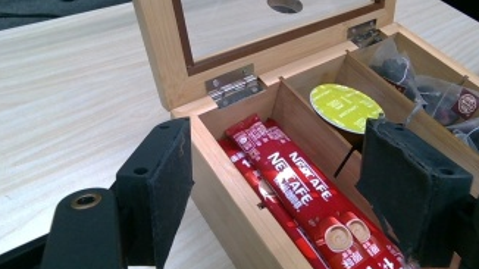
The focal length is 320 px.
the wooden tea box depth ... 0.22 metres
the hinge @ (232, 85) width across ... 0.02 metres
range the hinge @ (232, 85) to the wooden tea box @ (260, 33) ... 0.04 metres
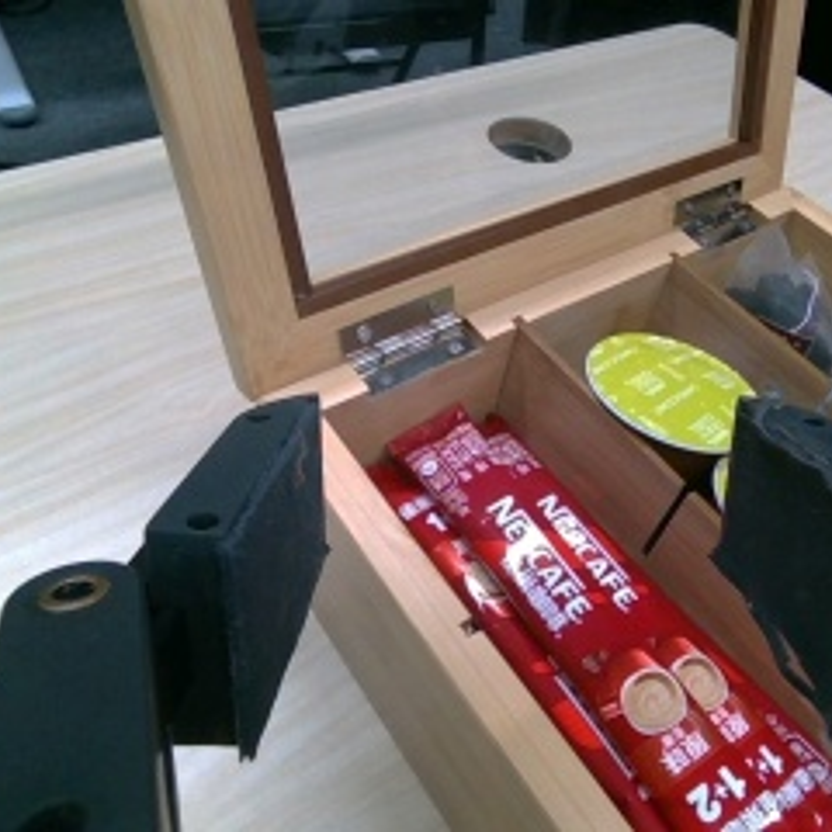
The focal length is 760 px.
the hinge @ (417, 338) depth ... 0.22 metres
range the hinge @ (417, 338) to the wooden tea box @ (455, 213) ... 0.04 metres
